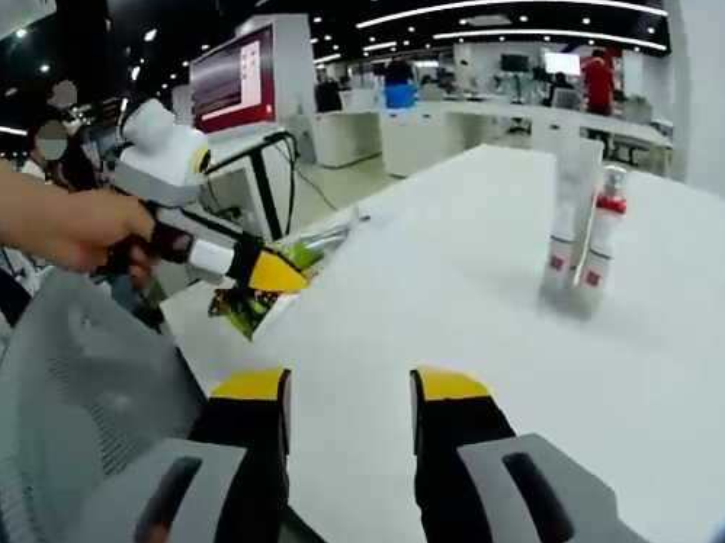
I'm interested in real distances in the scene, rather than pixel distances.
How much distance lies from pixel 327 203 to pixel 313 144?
167.9 centimetres

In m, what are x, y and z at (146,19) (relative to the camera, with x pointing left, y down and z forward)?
(2.854, -3.213, 2.197)

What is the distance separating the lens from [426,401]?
9.2cm

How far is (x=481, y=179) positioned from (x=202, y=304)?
672 mm

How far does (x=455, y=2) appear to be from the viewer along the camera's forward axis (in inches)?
134.19

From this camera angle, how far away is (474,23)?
418.3 centimetres

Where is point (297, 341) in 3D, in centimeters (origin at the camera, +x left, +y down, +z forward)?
(7.1, 7.9, 32.9)

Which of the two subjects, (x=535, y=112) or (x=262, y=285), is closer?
(x=262, y=285)

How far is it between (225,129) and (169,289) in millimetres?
1372

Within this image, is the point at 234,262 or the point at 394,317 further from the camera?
the point at 394,317

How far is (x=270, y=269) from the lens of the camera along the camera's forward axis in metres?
0.231

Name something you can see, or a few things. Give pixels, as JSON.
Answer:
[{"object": "grey mesh chair", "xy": [79, 402]}]

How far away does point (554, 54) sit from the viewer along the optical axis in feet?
10.147

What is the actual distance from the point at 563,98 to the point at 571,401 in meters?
4.125

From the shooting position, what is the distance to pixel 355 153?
12.356 feet

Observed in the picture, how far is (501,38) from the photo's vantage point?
417.4cm

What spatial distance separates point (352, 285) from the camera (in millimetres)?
407

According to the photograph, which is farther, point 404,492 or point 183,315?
point 183,315
